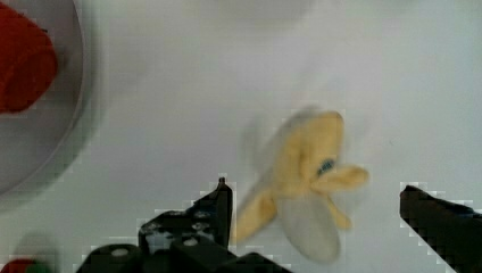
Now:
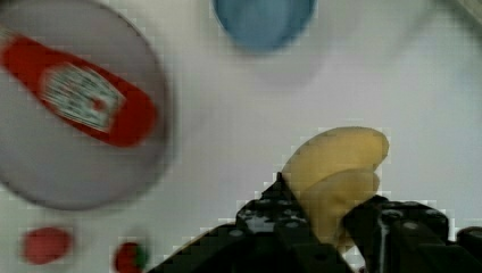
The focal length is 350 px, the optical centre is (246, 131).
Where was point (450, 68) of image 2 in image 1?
out of view
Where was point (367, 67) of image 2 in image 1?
[471, 84]
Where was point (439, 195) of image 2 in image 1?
out of view
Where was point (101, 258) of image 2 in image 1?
out of view
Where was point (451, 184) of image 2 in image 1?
out of view
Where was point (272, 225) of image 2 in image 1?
on the gripper
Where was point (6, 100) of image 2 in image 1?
out of view
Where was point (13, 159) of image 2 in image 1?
out of view
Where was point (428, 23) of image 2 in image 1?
out of view
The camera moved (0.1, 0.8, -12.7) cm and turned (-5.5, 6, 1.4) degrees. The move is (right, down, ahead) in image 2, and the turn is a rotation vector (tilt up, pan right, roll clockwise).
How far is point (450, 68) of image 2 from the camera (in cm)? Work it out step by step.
Same point in image 1: out of view, so can't triangulate
Estimated depth ≈ 40.4 cm
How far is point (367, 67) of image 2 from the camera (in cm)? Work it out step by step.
Same point in image 1: (471, 84)
Lens distortion: small
Corrected for the turn = (471, 84) rotated by (5.5, -6, -1.4) degrees = (424, 48)
Disparity in x = 424 − 367 = 57 px
Pixels from centre = 424 − 246 = 178 px
Depth = (focal length × move right − pixels from centre × move ahead) / disparity = (350 × 0.1 − 178 × (-12.7)) / 57 = (35 − (-2260.6)) / 57 = 2295.6 / 57 = 40.3 cm
